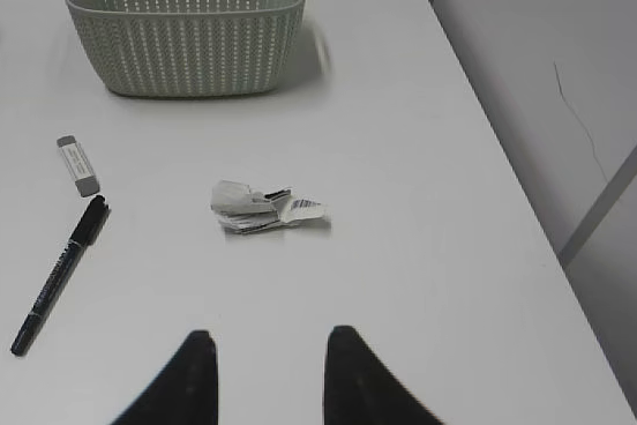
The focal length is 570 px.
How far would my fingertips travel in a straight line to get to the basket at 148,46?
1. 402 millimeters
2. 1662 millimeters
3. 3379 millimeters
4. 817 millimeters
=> 1.
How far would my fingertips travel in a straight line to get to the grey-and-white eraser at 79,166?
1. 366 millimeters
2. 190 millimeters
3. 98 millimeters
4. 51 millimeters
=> 1.
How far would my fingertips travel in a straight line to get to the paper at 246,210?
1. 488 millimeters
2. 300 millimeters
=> 2.
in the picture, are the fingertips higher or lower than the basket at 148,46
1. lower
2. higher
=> 1.
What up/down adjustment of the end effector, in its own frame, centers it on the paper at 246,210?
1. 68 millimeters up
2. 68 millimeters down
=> 2.
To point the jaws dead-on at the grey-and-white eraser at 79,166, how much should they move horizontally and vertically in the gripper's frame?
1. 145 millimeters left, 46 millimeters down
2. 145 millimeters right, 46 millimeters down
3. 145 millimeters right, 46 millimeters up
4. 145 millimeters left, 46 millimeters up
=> 1.
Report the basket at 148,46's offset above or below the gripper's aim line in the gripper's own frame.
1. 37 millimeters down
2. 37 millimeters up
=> 2.
